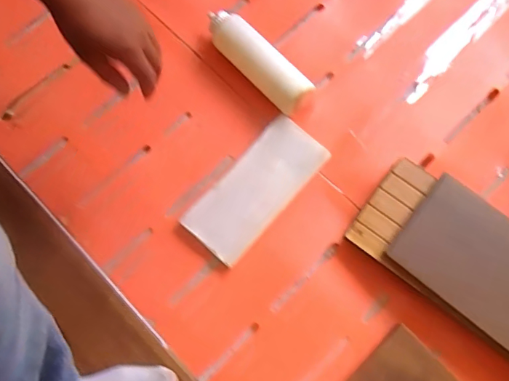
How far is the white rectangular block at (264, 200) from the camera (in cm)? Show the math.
Opposite edges: (306, 133), (204, 246)
True size ≈ 22.8 cm
Size in the image = √((306 − 204)² + (246 − 133)²) = 152 px
Focal length ≈ 450 px
Distance from the camera = focal length × true size / size in the image = 450 × 22.8 / 152 = 67.5 cm
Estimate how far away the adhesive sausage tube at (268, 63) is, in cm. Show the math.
Opposite edges: (209, 14), (302, 102)
True size ≈ 20.6 cm
Size in the image = √((302 − 209)² + (102 − 14)²) = 128 px
Distance from the camera = focal length × true size / size in the image = 450 × 20.6 / 128 = 72.4 cm
